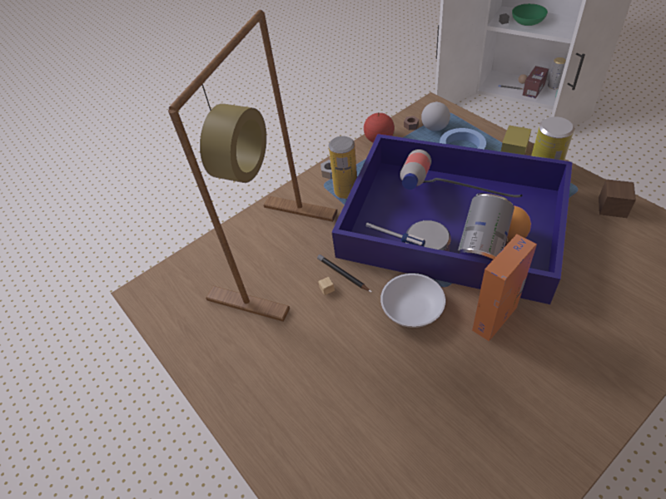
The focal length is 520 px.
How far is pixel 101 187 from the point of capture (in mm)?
2267

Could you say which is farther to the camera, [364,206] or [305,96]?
[305,96]

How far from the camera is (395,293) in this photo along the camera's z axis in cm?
93.9

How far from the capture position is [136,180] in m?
2.274

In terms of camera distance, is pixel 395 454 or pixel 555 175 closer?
pixel 395 454

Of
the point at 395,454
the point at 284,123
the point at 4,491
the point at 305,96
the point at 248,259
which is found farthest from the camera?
the point at 305,96

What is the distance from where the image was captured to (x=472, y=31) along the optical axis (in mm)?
2183

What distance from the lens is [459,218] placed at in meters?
1.052

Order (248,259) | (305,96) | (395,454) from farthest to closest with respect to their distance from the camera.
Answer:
(305,96) → (248,259) → (395,454)

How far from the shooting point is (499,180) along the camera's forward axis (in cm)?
110.7

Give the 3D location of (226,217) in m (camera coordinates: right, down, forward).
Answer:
(-0.428, -0.128, 2.074)

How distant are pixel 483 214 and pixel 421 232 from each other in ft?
0.451

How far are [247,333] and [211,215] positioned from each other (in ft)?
0.828

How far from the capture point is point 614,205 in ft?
3.284

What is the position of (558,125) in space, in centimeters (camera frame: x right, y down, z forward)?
(44.5, -24.4, 102.5)

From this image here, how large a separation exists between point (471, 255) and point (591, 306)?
0.225 metres

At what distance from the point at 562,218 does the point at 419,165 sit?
0.283 metres

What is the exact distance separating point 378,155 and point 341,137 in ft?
0.414

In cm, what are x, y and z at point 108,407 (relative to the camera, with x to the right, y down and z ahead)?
(-68.6, 48.5, 158.6)

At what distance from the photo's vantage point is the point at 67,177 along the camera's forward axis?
2.335 m

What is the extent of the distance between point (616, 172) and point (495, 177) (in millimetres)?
1213

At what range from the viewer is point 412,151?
1097 millimetres

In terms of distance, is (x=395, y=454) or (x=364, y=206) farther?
(x=364, y=206)
